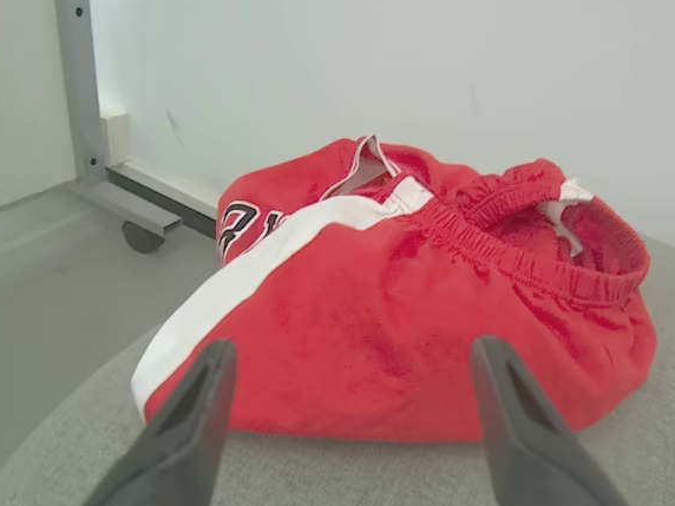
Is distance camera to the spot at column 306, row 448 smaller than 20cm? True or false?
False
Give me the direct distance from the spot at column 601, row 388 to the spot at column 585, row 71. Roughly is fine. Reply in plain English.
Somewhere around 49cm.
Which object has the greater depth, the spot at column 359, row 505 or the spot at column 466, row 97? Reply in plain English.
The spot at column 466, row 97.
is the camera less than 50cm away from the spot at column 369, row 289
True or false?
True
